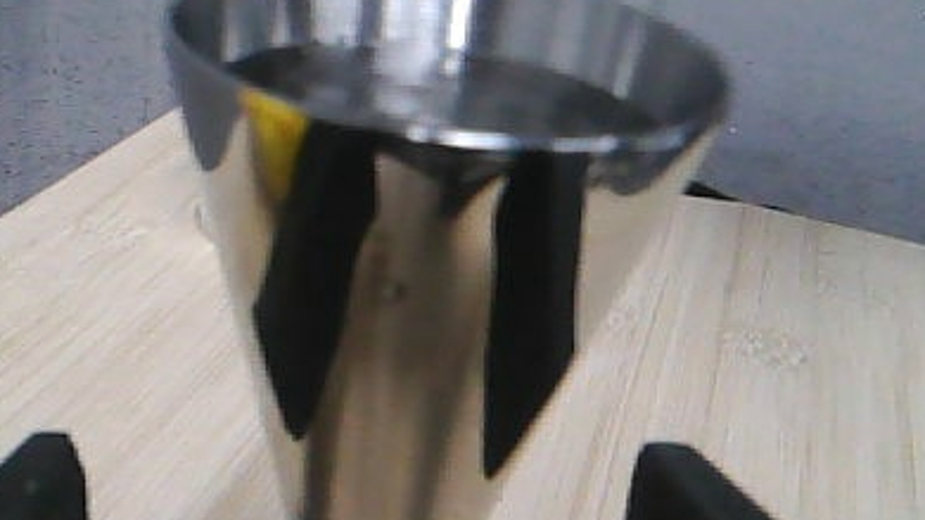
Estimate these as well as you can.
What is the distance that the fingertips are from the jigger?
roughly 2.1 inches

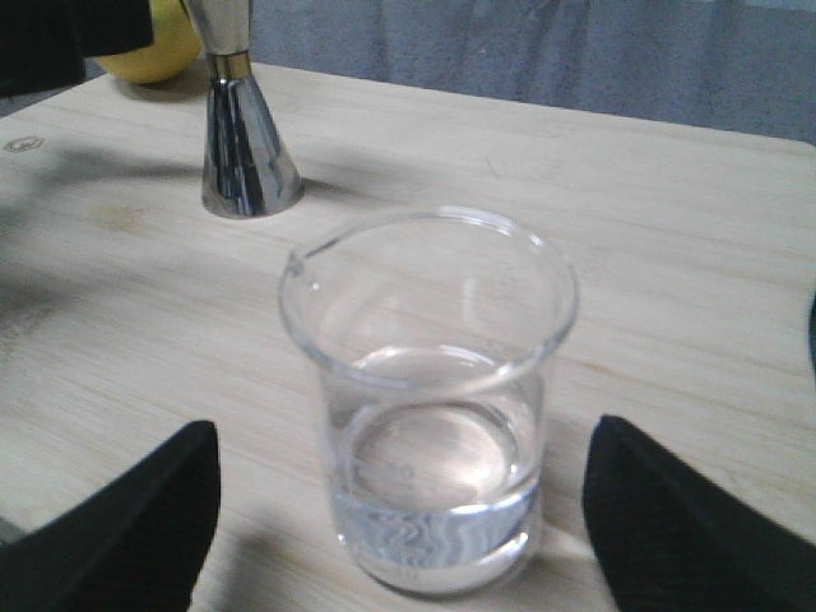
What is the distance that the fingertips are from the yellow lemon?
roughly 11.3 inches

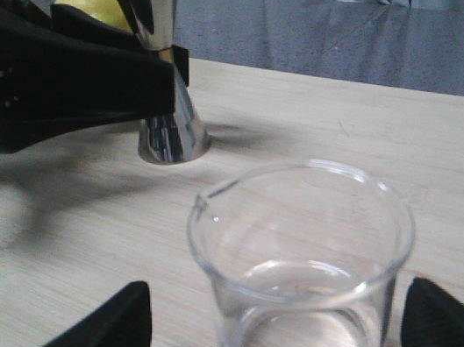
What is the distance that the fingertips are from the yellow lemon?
roughly 10.9 inches

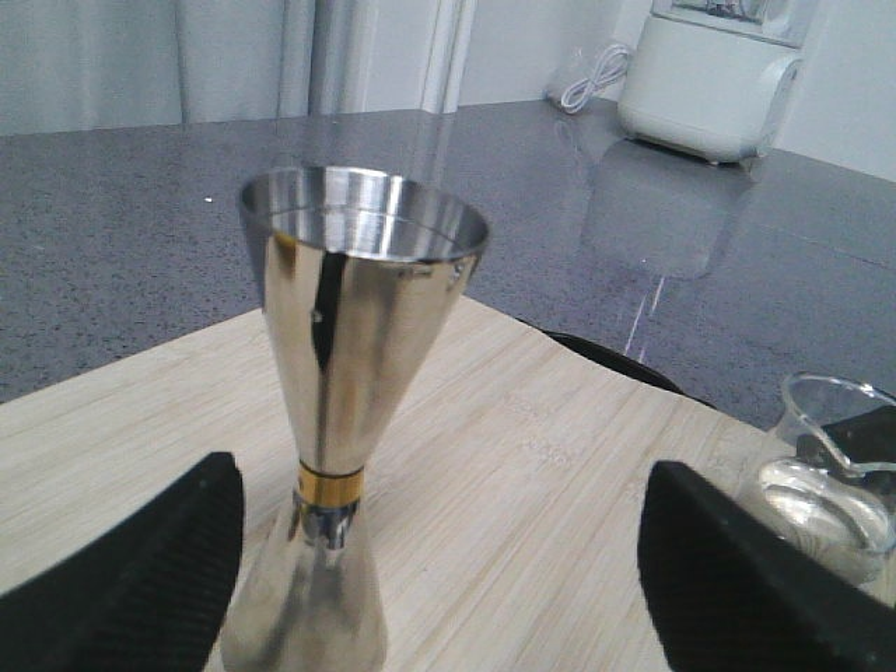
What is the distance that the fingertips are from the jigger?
roughly 1.5 inches

